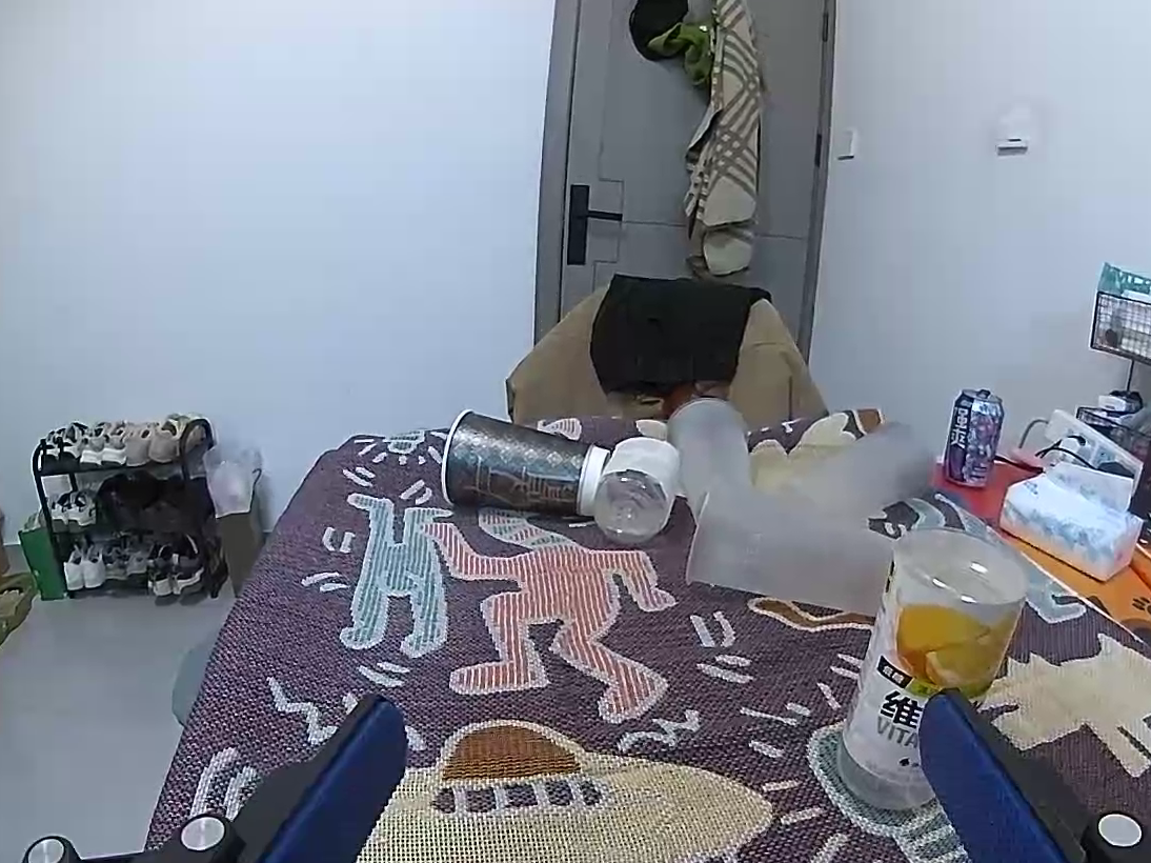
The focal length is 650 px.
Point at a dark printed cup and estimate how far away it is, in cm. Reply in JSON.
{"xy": [492, 462], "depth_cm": 54.0}
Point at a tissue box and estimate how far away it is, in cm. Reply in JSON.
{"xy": [1066, 523], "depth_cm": 55.3}
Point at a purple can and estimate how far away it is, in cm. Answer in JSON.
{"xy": [977, 414], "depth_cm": 70.1}
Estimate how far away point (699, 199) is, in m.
1.696
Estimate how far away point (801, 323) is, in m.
2.040
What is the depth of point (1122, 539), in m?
0.517
